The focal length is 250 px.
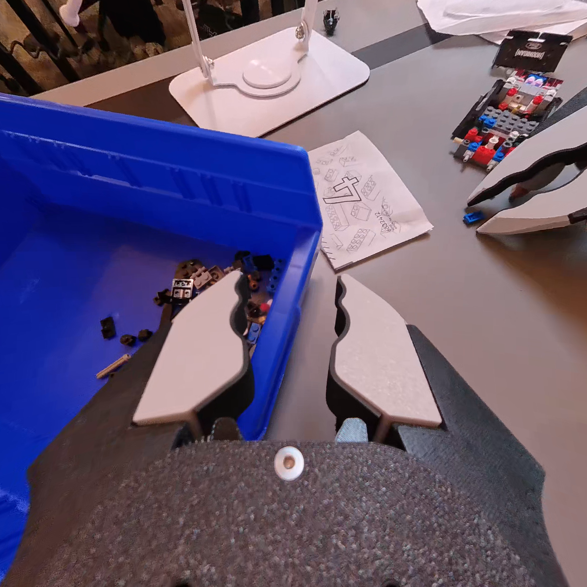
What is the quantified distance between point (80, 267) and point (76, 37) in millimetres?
2761

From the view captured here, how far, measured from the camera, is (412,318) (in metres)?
0.196

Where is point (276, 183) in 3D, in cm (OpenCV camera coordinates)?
(-1.0, -6.7, 15.1)

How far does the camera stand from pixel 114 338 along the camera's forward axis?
0.200 metres

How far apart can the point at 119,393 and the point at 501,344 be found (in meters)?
0.236

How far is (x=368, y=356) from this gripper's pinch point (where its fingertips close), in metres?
0.076

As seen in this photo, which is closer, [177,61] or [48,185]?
[48,185]

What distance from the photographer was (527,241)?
21.6cm

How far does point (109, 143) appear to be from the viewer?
0.164m

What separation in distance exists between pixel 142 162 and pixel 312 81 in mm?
259

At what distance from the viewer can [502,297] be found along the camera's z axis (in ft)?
0.652

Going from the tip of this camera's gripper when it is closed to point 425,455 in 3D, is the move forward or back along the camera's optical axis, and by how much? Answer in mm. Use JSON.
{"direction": "back", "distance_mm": 89}

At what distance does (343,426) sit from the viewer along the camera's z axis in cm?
5.8

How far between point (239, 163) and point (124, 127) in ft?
0.244

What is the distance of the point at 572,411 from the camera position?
0.546 feet

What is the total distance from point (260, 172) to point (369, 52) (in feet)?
1.115

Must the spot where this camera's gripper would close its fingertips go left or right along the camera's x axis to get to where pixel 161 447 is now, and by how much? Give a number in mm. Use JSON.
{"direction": "left", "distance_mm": 28}

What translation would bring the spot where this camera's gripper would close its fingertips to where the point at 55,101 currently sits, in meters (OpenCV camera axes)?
(-0.315, -0.246, 0.183)

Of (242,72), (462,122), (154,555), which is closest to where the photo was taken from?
(154,555)

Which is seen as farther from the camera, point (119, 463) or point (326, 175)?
point (326, 175)

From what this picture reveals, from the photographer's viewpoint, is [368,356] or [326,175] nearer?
[368,356]

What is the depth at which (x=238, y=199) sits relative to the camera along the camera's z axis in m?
0.172

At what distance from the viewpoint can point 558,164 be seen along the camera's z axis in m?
0.204

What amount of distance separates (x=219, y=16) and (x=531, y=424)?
2340 millimetres

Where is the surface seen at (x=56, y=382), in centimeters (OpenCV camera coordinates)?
(-18.2, 6.9, 18.9)

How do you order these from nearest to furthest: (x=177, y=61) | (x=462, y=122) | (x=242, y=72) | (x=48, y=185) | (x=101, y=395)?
(x=101, y=395), (x=48, y=185), (x=462, y=122), (x=242, y=72), (x=177, y=61)

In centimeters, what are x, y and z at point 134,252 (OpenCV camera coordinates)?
(-14.9, -3.8, 23.0)
